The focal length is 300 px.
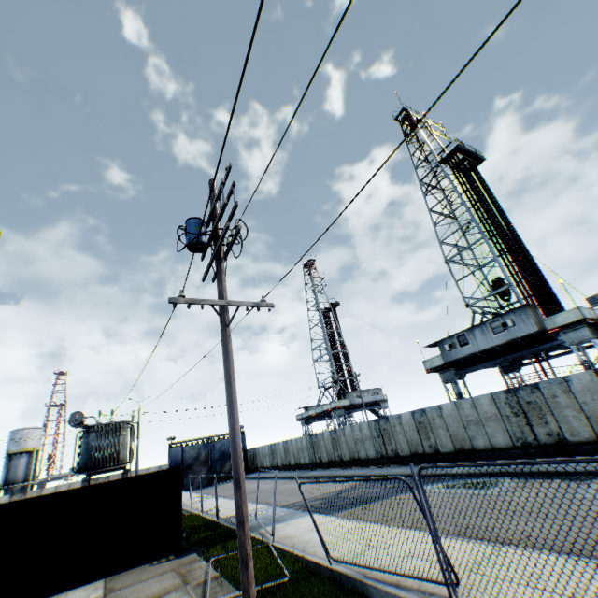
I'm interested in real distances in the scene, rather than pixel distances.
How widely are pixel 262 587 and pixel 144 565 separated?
6741 millimetres

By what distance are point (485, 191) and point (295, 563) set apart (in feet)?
107

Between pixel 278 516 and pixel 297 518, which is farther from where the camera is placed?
pixel 278 516

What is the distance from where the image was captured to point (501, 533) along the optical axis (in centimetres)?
801

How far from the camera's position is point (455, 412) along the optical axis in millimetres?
18969

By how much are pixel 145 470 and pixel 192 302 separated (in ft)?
144

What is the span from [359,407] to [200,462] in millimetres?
25147

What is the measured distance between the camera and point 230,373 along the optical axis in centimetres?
600

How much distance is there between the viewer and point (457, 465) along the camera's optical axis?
507 cm

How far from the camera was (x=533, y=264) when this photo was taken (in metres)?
25.3

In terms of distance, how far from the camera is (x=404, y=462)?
72.5ft

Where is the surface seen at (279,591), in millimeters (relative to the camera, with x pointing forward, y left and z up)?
(6723, 431, -6586)

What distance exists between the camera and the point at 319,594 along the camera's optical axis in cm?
646

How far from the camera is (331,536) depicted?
9.90 metres

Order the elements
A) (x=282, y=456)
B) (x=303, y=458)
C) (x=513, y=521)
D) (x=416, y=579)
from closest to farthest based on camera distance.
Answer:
(x=416, y=579)
(x=513, y=521)
(x=303, y=458)
(x=282, y=456)

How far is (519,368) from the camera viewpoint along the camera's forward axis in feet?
96.5

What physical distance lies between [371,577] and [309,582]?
152 cm

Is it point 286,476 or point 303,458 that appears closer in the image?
point 286,476

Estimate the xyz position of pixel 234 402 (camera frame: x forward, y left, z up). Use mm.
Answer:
(5773, 1254, -1994)

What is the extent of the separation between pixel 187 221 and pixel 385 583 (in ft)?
30.9

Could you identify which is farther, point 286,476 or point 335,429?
point 286,476

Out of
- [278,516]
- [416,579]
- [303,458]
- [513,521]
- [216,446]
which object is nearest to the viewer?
[416,579]

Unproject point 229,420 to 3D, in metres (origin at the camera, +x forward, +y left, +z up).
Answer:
(5.64, 1.31, -2.28)
